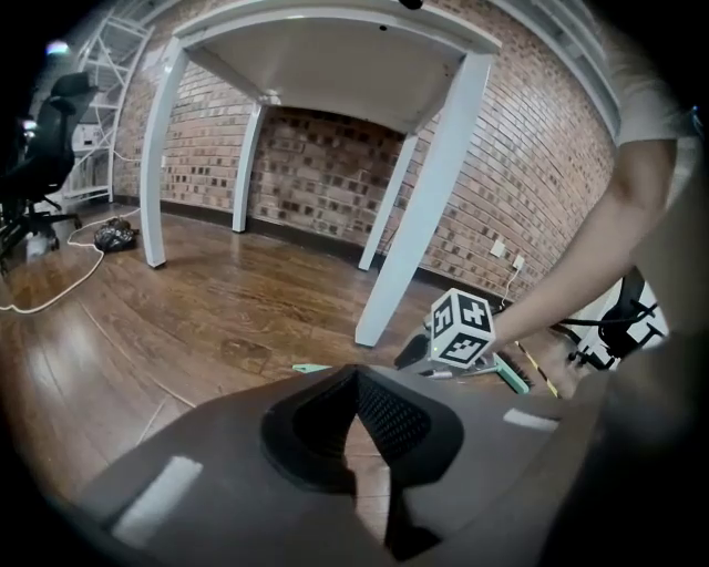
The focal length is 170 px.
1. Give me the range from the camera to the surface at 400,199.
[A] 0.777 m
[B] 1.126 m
[A]
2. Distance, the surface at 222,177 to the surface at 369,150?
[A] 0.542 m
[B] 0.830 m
[B]
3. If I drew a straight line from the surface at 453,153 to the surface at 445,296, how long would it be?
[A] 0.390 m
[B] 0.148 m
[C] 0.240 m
[C]
